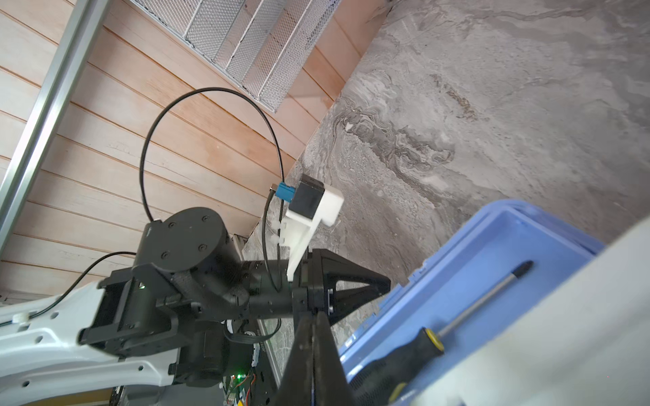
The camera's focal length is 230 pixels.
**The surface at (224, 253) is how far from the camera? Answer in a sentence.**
In camera coordinates, the surface at (224, 253) has a depth of 18.5 centimeters.

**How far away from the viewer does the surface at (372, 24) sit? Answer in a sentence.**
Measured from the camera, the surface at (372, 24) is 59.5 centimeters away.

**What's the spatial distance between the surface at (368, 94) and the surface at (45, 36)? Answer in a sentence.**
The distance separating the surface at (368, 94) and the surface at (45, 36) is roughly 56.3 centimeters.

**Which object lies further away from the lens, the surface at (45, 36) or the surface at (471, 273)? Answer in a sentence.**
Between the surface at (471, 273) and the surface at (45, 36), the one that lies farther from the camera is the surface at (45, 36).

